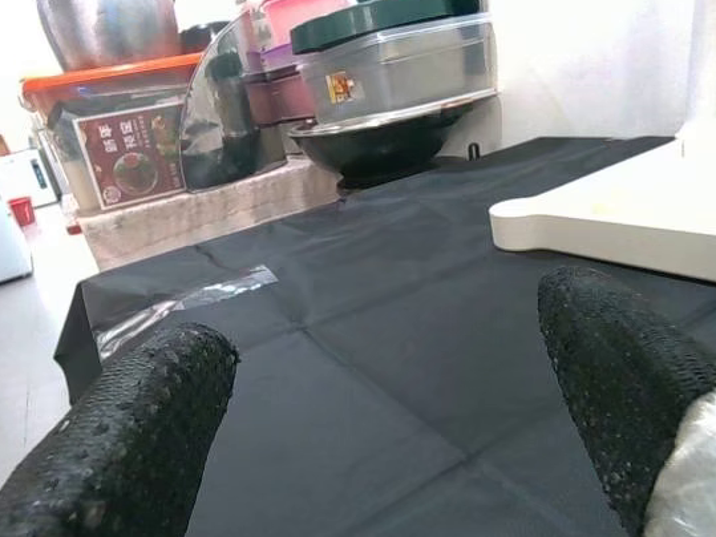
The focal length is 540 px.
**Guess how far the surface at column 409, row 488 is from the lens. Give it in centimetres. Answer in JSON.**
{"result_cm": 24.0}

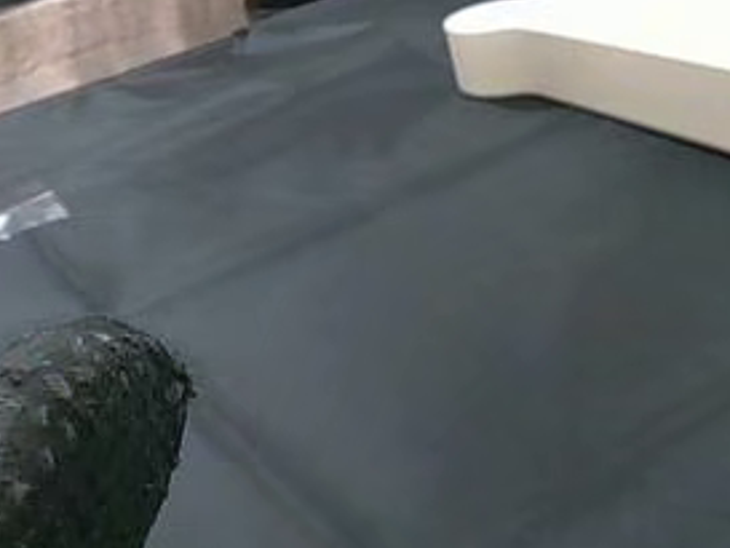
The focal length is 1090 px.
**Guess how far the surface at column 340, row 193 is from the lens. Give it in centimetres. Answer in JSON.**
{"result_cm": 44.2}

